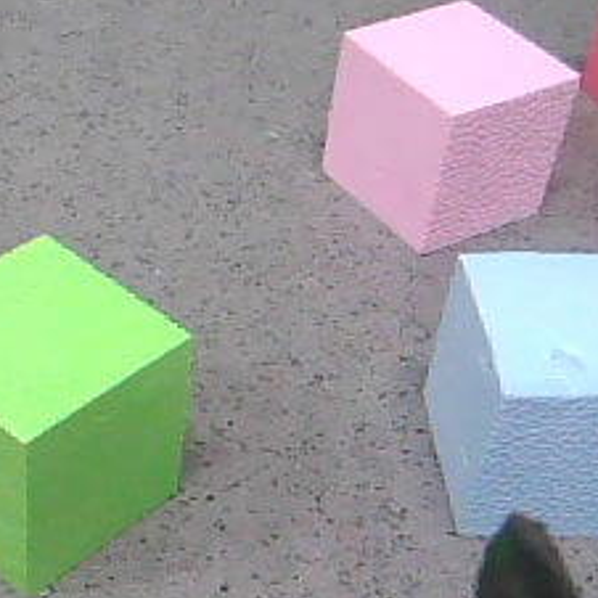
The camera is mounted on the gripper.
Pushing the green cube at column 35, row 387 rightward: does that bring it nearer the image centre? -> Yes
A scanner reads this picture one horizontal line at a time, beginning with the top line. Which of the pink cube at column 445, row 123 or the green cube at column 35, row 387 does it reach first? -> The pink cube
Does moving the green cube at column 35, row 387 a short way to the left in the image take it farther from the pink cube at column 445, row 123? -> Yes
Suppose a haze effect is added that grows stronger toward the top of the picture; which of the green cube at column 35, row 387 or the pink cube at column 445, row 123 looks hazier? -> The pink cube
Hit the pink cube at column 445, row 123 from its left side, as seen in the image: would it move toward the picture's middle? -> No
